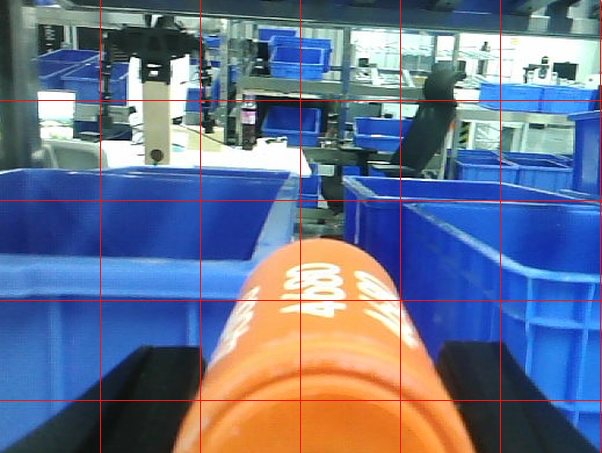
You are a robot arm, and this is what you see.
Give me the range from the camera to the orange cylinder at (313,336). Roughly 3.4 in.
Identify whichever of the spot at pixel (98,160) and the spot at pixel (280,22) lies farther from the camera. Looks like the spot at pixel (98,160).
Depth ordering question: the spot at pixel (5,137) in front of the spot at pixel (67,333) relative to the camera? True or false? False.
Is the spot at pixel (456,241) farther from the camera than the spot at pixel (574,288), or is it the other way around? The spot at pixel (456,241), I'd say.
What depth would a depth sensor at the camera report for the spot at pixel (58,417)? That's 3.5 in.
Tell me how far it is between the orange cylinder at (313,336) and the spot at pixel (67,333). Close to 9.4 in.
